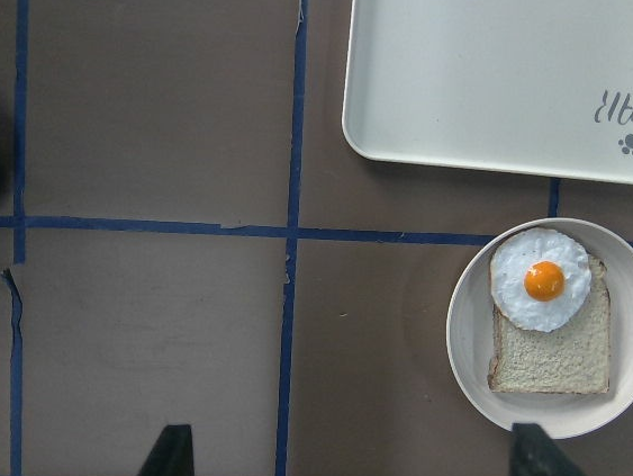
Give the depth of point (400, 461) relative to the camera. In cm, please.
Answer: Somewhere near 48.5 centimeters.
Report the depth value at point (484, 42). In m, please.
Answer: Approximately 0.475 meters.
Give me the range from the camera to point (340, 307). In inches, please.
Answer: 18.7 inches, roughly.
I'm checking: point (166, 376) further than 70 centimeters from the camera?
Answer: no
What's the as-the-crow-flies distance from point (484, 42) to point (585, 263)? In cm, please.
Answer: Approximately 21.7 centimeters.
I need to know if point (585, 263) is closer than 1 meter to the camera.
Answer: yes
